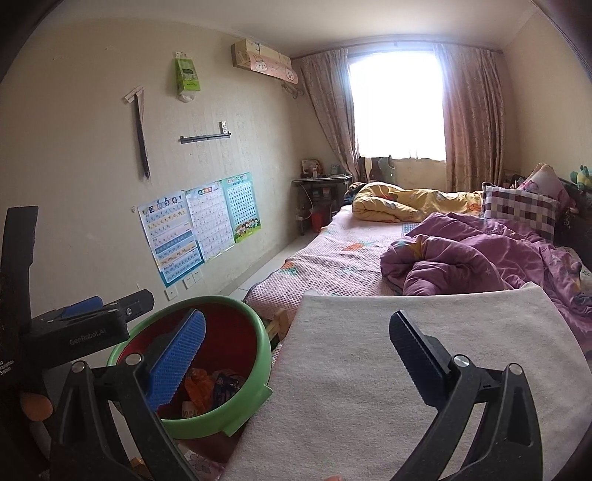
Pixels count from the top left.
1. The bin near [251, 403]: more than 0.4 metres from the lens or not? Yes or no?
no
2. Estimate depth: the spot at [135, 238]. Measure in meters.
1.12 metres
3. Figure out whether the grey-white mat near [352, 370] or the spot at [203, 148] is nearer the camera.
the grey-white mat near [352, 370]
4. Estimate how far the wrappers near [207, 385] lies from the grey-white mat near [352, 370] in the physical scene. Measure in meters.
0.24 metres
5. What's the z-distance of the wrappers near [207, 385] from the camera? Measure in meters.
0.31 metres
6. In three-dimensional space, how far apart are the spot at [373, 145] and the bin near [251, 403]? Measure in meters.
2.84 metres
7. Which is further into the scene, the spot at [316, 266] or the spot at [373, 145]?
the spot at [373, 145]
